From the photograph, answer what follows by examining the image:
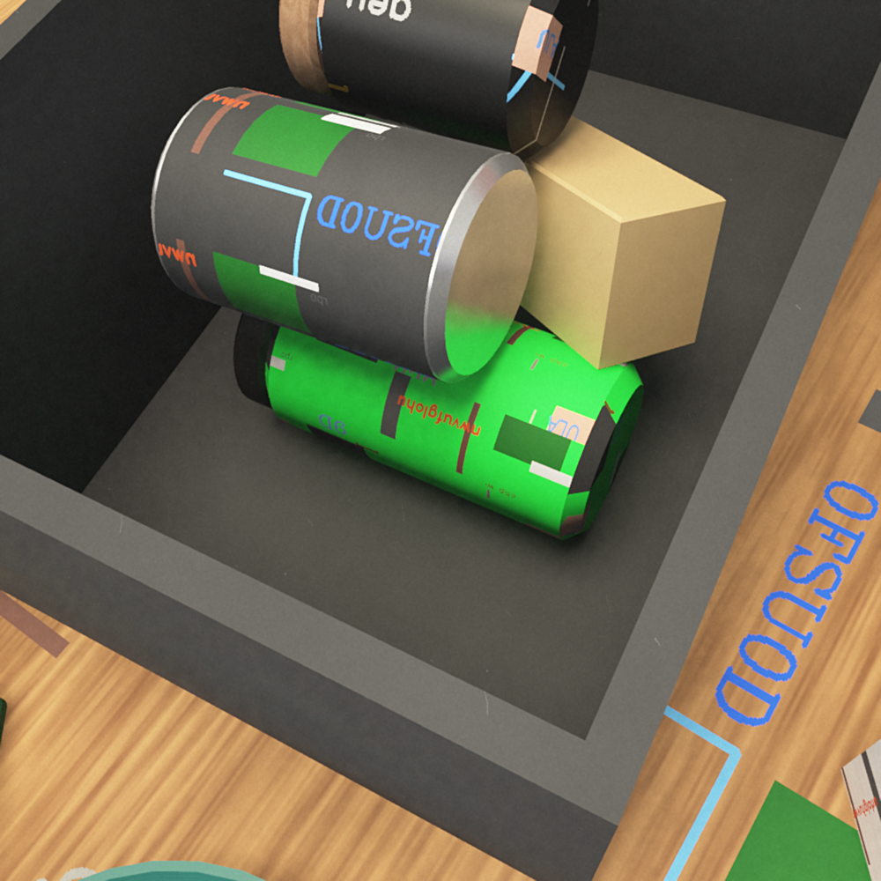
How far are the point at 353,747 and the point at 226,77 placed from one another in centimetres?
27.3

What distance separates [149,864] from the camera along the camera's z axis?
29.7 cm

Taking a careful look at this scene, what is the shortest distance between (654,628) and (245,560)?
0.762 feet

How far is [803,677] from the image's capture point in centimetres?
35.1

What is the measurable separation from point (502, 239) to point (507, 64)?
0.174 ft

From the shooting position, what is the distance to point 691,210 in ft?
1.039

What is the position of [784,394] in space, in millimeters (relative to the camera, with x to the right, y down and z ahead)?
(76, -10, 214)

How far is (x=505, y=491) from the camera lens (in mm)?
344

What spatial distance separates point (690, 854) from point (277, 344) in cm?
22.9

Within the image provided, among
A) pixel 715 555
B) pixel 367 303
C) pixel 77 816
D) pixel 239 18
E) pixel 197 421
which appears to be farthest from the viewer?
pixel 197 421

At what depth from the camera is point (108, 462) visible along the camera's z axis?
418 millimetres

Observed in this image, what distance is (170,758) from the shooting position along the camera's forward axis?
355mm

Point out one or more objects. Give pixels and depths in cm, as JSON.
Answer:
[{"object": "block", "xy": [618, 248], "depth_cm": 31.0}]

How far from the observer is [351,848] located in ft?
1.099

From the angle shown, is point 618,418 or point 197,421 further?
point 197,421

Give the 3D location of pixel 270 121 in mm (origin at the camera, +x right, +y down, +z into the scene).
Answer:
(-54, -100, 305)

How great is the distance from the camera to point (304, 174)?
29.2cm

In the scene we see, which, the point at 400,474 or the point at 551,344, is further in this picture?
the point at 400,474
